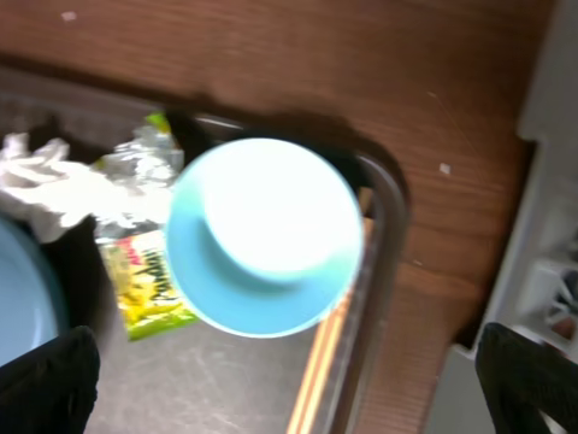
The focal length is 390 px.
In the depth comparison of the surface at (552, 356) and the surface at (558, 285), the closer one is the surface at (552, 356).
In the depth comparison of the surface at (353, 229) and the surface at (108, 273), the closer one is the surface at (353, 229).
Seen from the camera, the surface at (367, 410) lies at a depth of 11.4 in.
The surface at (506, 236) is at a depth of 11.1 in.
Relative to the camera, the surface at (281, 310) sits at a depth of 10.0 in.
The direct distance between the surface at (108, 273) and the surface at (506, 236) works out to 11.4 in.
